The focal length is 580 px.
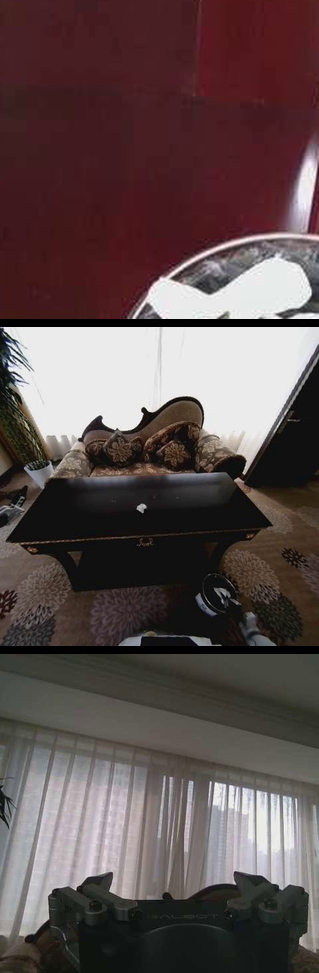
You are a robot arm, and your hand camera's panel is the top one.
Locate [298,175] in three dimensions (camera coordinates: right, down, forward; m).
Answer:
(0.176, 0.021, 0.720)

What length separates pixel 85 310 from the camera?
22.39 inches

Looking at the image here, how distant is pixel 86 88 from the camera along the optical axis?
2.825 feet

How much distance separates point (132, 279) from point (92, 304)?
0.162 feet

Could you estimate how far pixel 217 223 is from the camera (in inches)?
25.86

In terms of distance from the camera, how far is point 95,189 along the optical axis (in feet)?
2.307

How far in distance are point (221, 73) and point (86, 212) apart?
0.289 m

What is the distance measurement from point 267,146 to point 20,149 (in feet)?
1.054

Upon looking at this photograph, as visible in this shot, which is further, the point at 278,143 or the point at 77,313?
the point at 278,143

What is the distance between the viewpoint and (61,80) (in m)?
0.861

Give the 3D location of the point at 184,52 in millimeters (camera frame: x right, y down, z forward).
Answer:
(36, -146, 810)

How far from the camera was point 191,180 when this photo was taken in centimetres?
71.4

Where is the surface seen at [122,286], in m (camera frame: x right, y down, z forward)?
(-0.037, 0.130, 0.590)

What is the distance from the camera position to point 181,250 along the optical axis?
2.052 ft

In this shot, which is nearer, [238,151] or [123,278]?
[123,278]

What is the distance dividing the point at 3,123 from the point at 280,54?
0.386 meters

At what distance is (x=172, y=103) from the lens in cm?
83.7

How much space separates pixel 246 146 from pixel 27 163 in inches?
11.09

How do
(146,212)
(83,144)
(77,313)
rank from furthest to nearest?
(83,144), (146,212), (77,313)

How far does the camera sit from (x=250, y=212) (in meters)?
0.669

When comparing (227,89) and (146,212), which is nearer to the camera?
(146,212)

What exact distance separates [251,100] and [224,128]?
0.239ft

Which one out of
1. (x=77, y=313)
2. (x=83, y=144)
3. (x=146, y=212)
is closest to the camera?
(x=77, y=313)
